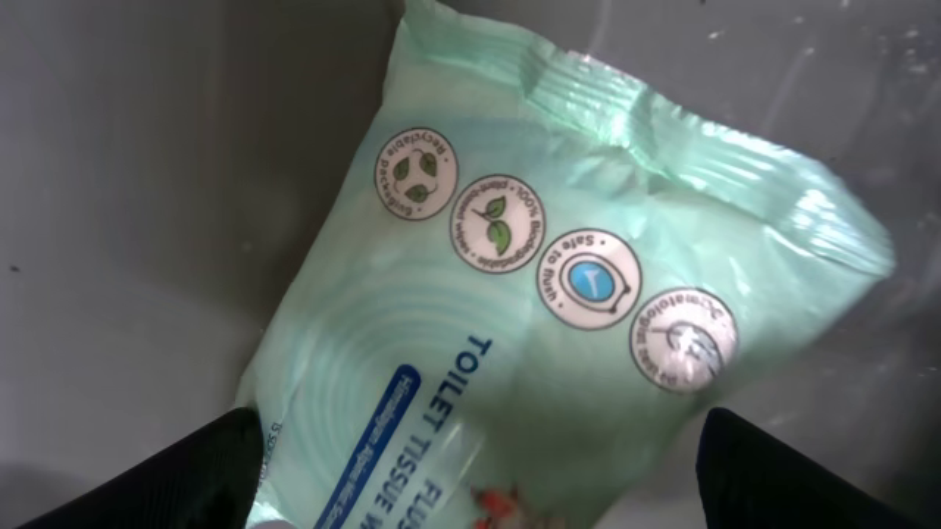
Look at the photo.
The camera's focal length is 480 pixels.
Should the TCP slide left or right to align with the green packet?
right

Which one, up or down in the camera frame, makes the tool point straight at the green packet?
up

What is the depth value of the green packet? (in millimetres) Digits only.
80

